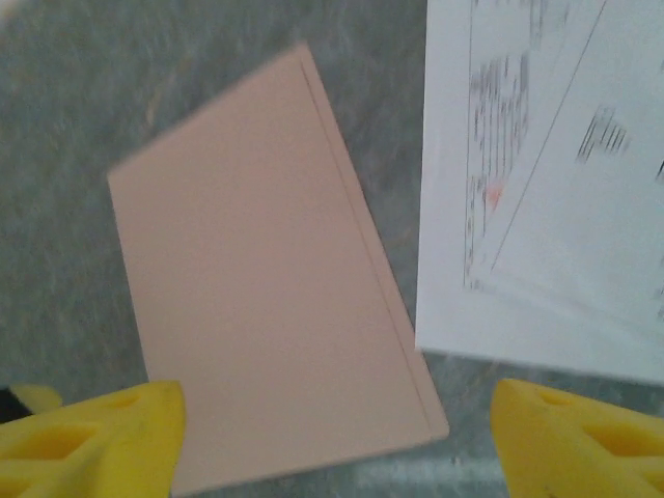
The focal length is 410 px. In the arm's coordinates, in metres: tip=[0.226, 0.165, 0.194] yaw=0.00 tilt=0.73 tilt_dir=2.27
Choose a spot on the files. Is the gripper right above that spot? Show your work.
Files: pixel (549, 208)
Going straight down, the gripper lands at: (484, 323)
Gap right in the picture ~ 0.038 m
Gap up in the picture ~ 0.067 m
Picture right, in the arm's axes = (cos(yaw), sin(yaw)) = (cos(0.00), sin(0.00)) = (1.000, 0.000)
Picture up, in the arm's axes = (-sin(yaw), cos(yaw)) = (0.000, 1.000)
Move = gap right * picture right + gap up * picture up = 0.038 * (1.000, 0.000) + 0.067 * (0.000, 1.000) = (0.038, 0.067) m
Goal = tip + move = (0.226, 0.165) + (0.038, 0.067) = (0.264, 0.232) m
Length of the move = sqrt(0.038**2 + 0.067**2) = 0.077 m
Lined up (within 0.02 m)? 0.077 >= 0.02, so no
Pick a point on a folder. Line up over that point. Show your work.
Folder: pixel (259, 301)
Going straight down, the gripper lands at: (484, 323)
Gap right in the picture ~ -0.171 m
Gap up in the picture ~ 0.010 m
Picture right, in the arm's axes = (cos(yaw), sin(yaw)) = (cos(0.00), sin(0.00)) = (1.000, 0.000)
Picture up, in the arm's axes = (-sin(yaw), cos(yaw)) = (0.000, 1.000)
Move = gap right * picture right + gap up * picture up = -0.171 * (1.000, 0.000) + 0.010 * (0.000, 1.000) = (-0.171, 0.010) m
Goal = tip + move = (0.226, 0.165) + (-0.171, 0.010) = (0.055, 0.175) m
Length of the move = sqrt((-0.171)**2 + 0.010**2) = 0.171 m
Already lined up (within 0.02 m)? 0.171 >= 0.02, so no
